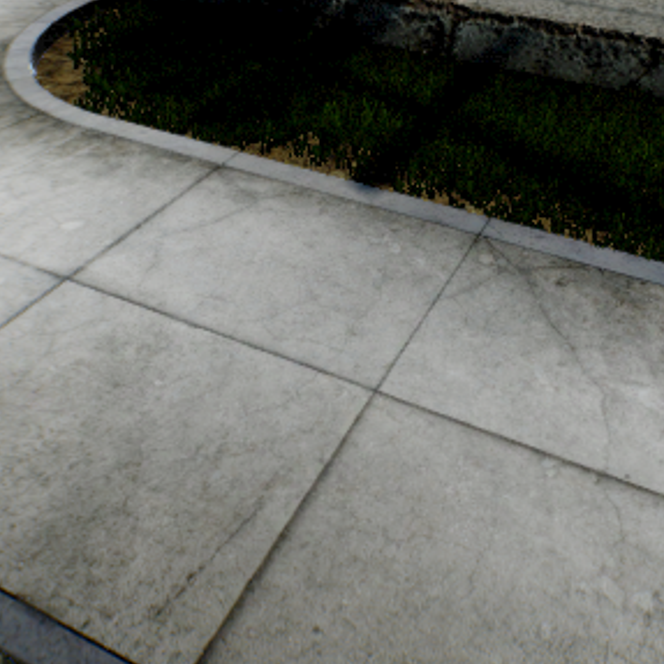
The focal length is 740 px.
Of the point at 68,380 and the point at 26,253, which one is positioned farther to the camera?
the point at 26,253

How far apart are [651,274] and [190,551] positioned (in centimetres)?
267

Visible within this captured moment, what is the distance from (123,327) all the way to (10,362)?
0.51 meters

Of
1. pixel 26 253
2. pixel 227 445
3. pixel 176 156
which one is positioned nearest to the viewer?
pixel 227 445

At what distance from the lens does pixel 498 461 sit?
3169 mm

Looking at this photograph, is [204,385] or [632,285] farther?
[632,285]

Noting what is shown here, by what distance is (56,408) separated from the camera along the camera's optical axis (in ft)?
11.8

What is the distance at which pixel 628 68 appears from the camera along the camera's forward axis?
546 centimetres

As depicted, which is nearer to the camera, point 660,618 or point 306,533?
point 660,618

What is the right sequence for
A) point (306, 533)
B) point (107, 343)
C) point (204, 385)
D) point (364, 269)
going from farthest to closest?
point (364, 269)
point (107, 343)
point (204, 385)
point (306, 533)

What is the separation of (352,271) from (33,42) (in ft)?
14.8

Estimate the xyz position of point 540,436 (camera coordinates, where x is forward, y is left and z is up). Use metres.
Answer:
(3.24, -0.91, -0.43)

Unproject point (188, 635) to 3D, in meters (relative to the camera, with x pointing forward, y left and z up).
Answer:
(2.81, 0.45, -0.97)

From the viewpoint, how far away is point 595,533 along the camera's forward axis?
290 cm

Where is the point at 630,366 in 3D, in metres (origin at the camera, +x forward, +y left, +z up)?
(3.47, -1.43, -0.16)

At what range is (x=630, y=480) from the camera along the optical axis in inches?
120

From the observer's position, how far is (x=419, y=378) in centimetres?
353

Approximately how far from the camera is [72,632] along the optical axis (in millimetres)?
2860

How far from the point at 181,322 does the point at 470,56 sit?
376cm

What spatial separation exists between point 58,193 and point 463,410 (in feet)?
9.90

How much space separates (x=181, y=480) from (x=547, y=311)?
1.90 m

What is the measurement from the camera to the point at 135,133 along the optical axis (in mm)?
5434

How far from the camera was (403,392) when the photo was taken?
3.48 metres
